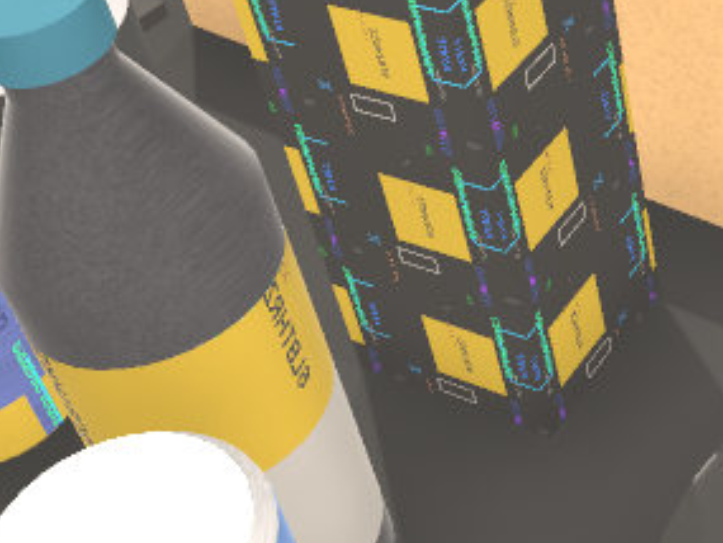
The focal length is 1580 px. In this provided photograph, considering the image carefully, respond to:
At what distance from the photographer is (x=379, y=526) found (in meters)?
0.45

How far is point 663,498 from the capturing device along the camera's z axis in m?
0.45

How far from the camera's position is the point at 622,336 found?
0.50 m

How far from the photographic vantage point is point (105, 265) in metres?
0.35

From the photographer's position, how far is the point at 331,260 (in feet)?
1.60

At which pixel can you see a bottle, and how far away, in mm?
[163, 270], 355 mm

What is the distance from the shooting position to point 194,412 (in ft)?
1.25

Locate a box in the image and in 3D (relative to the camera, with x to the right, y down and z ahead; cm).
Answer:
[429, 26], at (1.7, -5.9, 38.6)

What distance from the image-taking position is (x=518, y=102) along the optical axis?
0.41 m
